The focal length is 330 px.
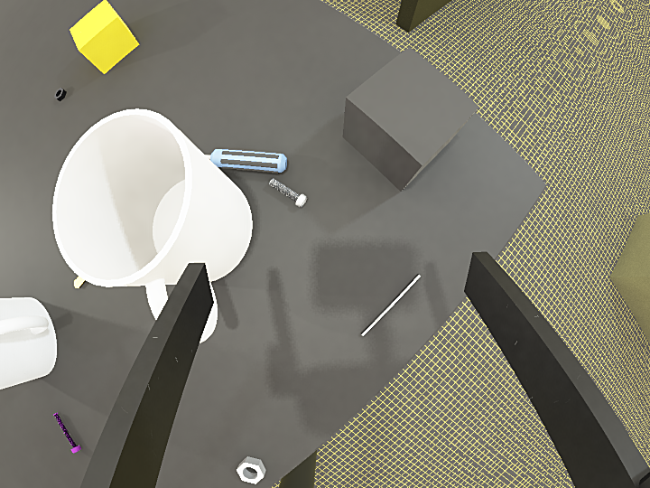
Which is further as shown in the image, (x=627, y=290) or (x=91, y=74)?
(x=627, y=290)

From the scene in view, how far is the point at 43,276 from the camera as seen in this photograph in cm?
24.0

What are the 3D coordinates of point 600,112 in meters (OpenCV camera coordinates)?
(1.270, -0.605, 1.068)

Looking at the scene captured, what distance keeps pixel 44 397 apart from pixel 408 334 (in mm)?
361

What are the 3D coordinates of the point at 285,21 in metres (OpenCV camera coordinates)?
(-0.036, -0.206, 0.258)

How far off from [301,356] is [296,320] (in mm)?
27

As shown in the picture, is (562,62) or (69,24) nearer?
(69,24)

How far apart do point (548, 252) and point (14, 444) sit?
1446mm

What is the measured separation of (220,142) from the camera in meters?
0.247

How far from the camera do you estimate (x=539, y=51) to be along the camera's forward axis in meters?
1.098

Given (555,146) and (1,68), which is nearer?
(1,68)

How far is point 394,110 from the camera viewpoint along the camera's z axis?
18.3 cm

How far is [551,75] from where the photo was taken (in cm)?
108.6

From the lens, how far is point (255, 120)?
0.814 ft

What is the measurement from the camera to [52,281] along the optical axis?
23.9 centimetres

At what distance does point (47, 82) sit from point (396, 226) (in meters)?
0.422

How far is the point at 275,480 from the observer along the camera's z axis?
0.723ft
